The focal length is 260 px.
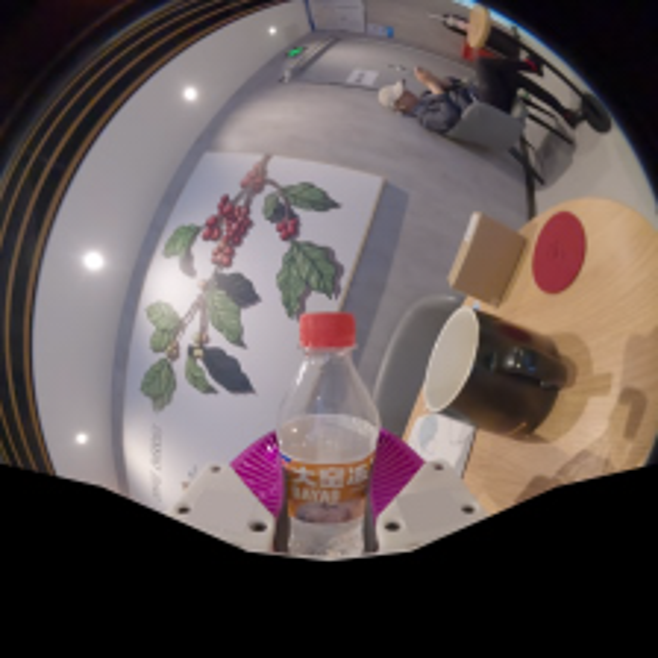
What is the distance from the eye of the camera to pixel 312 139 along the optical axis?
125.3 cm

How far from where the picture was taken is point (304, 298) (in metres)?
1.192

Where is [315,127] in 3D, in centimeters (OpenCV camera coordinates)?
(-8.4, -126.5, 125.6)

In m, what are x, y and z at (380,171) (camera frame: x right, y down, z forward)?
(0.283, -0.857, 1.208)

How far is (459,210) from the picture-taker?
1.163m

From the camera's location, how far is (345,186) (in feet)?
3.910

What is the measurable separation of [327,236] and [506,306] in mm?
1044

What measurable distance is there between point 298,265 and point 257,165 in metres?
0.707

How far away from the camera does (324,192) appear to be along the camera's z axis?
119.9 centimetres

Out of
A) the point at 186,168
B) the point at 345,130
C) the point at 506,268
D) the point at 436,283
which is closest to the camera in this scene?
the point at 506,268

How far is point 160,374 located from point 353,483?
1.537 m

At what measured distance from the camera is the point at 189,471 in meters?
1.224

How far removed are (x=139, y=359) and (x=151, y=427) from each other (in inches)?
17.37

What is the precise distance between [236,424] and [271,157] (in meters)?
1.509

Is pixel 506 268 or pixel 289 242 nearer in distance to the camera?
pixel 506 268

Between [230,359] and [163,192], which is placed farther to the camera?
[163,192]

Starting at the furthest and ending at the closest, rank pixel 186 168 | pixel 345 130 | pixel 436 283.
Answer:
1. pixel 186 168
2. pixel 345 130
3. pixel 436 283

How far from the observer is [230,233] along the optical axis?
123.6 cm

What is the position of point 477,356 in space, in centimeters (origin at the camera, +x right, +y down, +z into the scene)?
(9.4, 1.9, 14.3)

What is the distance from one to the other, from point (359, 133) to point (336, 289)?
1.021 meters

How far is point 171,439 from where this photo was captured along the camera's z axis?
1.238 m

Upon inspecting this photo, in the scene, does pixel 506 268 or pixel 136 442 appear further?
pixel 136 442

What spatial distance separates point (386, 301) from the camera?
1180mm
